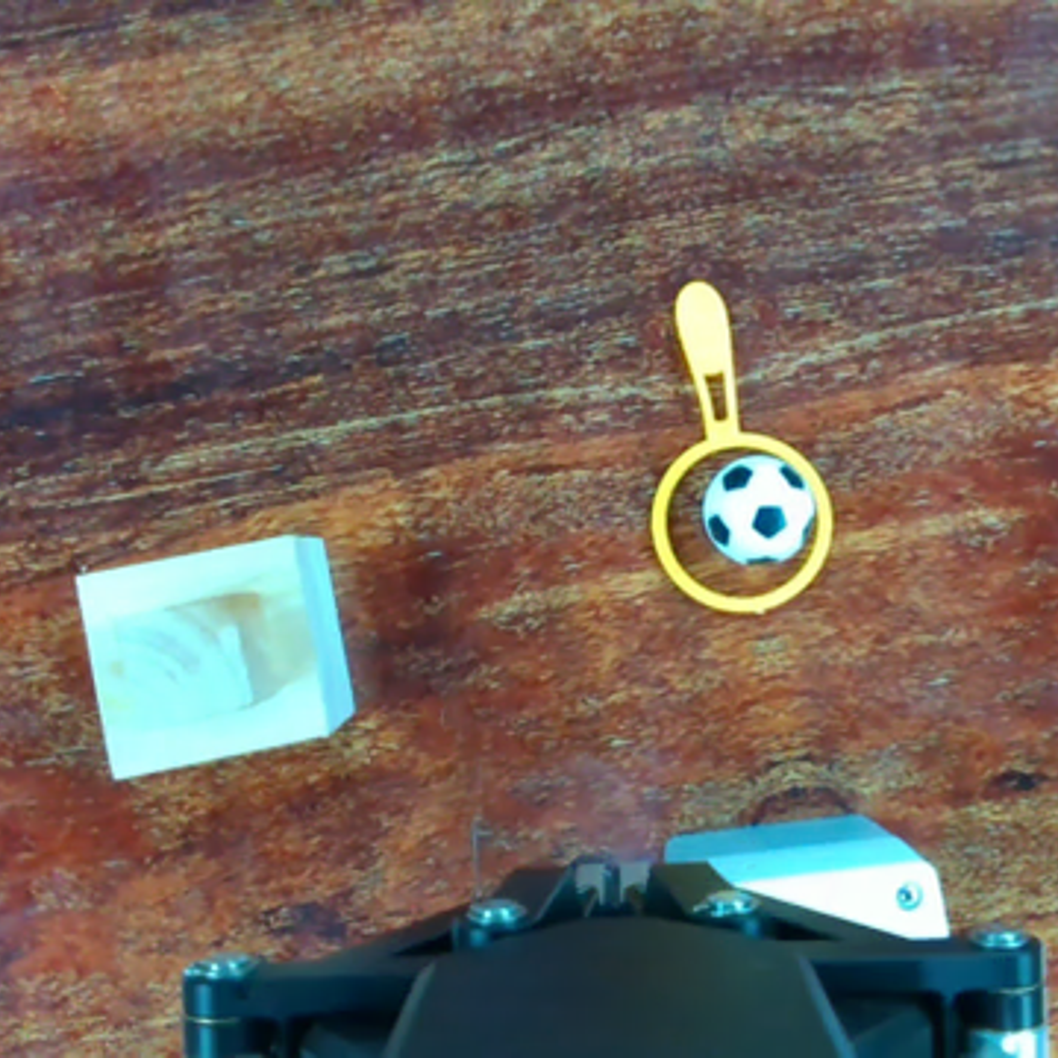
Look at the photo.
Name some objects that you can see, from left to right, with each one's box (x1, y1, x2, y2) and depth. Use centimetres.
white rectangular block: [76, 538, 353, 779], 33.8 cm
small soccer ball: [702, 456, 817, 564], 40.4 cm

